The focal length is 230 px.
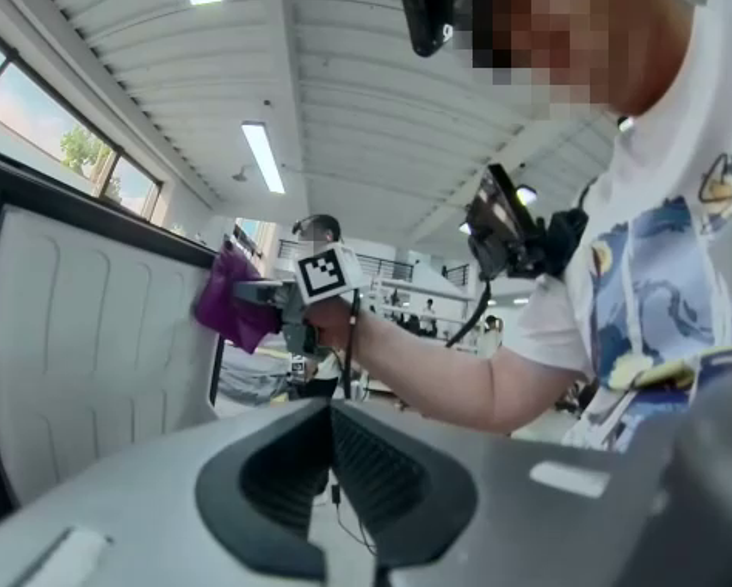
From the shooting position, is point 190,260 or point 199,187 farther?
point 199,187

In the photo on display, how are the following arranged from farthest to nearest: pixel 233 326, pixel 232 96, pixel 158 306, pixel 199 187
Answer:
1. pixel 199 187
2. pixel 232 96
3. pixel 233 326
4. pixel 158 306

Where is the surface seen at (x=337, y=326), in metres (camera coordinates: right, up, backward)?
(-0.038, -0.045, -0.312)

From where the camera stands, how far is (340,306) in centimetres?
31.1

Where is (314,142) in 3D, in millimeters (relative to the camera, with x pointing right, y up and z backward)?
(-466, 1502, -2020)

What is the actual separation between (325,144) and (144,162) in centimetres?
227.5

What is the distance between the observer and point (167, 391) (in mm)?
242

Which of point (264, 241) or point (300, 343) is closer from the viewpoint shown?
point (300, 343)

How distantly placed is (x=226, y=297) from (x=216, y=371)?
0.486 feet

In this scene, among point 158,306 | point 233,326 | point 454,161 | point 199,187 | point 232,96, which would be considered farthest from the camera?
point 199,187

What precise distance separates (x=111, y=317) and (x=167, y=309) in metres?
0.078

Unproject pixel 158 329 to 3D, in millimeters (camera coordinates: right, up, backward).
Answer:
(-261, -49, -223)

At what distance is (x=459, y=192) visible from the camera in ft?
8.357

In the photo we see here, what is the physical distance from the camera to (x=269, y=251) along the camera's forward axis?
3385mm

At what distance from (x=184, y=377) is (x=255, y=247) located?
138.56 inches

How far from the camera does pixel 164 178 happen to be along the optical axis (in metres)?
2.192

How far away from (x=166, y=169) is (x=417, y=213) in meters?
3.480

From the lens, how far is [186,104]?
1.350 metres

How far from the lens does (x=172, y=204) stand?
7.550 feet

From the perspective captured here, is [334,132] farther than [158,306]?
Yes

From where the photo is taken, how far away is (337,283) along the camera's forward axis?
11.28 inches

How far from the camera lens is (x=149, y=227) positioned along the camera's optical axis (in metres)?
0.182

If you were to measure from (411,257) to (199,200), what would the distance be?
355.0cm
